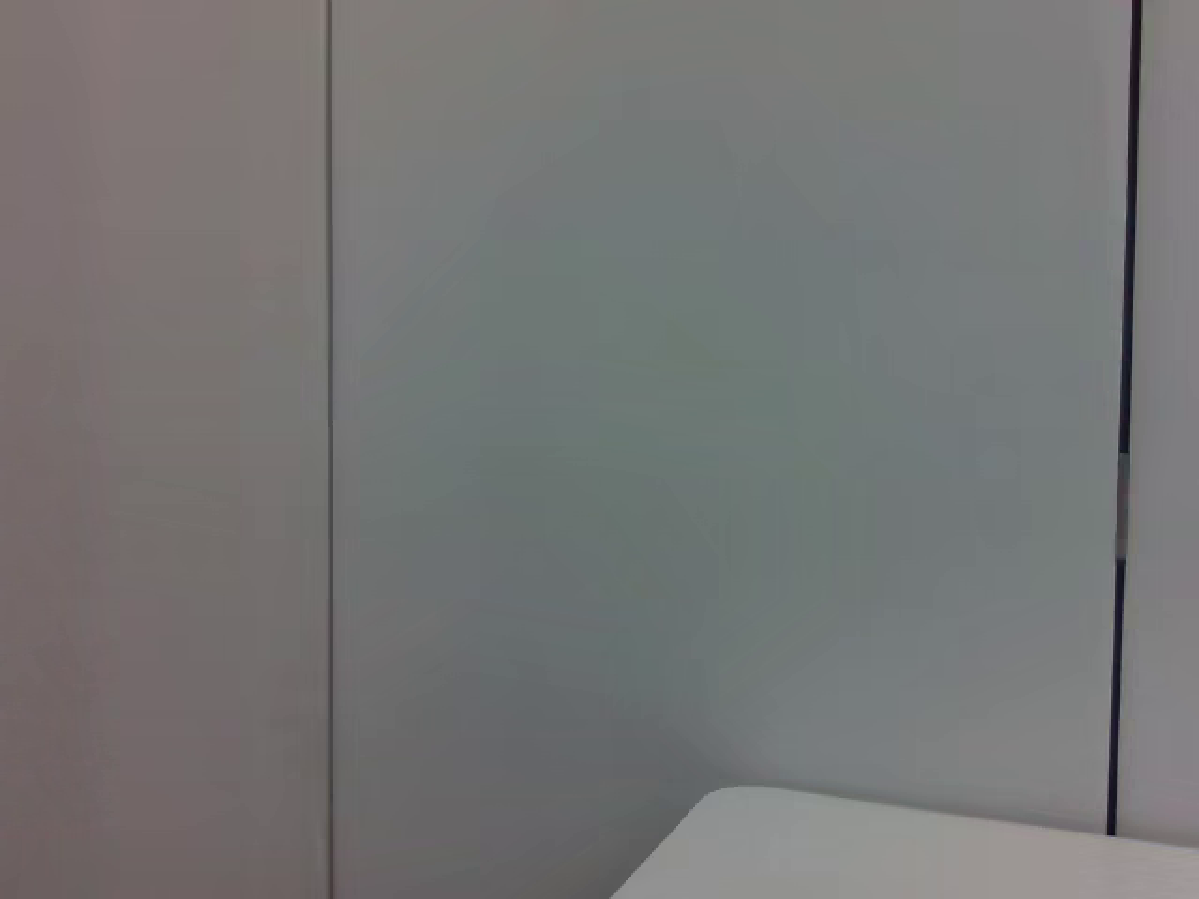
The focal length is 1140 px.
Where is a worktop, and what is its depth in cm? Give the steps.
Pixel: (900, 853)
Edge pixels: (662, 842), (1160, 842)
Size in pixels = 1160 - 662 = 498 px
Actual size ≈ 22.0 cm
Depth = focal length · actual size / size in pixels = 1140 · 22.0 / 498 = 50.4 cm
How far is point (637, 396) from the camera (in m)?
0.570
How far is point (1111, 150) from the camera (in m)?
0.490
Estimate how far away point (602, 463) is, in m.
0.580
